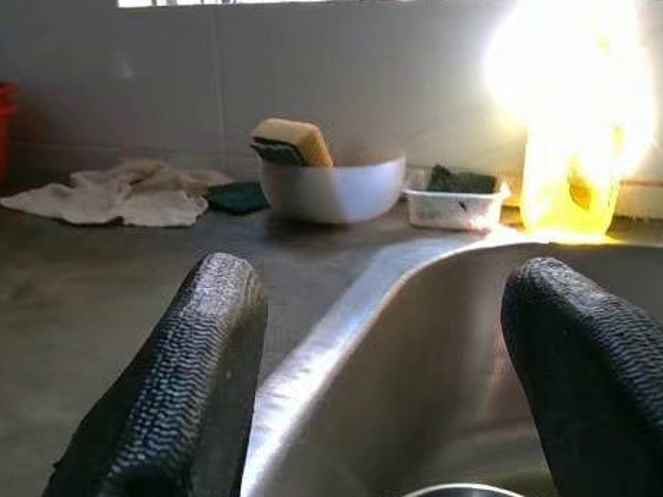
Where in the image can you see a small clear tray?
[457, 202]

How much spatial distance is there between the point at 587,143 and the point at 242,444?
1.489 ft

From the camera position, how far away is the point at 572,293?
3.37 inches

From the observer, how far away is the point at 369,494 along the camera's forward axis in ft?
1.24

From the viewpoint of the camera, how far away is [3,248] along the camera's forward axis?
0.48 m

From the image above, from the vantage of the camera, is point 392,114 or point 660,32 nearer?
point 660,32

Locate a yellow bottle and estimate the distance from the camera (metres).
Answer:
(574, 172), 0.466 metres

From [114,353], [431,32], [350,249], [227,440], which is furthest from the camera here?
[431,32]

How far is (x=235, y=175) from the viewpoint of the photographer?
0.67 meters

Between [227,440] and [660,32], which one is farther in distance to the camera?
[660,32]

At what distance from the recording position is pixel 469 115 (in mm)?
551

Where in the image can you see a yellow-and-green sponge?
(296,140)

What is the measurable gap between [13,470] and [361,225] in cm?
34.3

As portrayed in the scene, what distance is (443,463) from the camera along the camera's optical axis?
1.492 feet

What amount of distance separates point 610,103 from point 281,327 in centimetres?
33.2

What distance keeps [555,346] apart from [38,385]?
274 mm

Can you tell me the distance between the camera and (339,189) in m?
0.49

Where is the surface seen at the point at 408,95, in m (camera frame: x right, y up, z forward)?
(0.076, 0.149, 0.568)

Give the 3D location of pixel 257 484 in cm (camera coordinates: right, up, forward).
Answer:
(-2.8, -8.9, 22.4)

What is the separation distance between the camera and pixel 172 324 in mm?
74
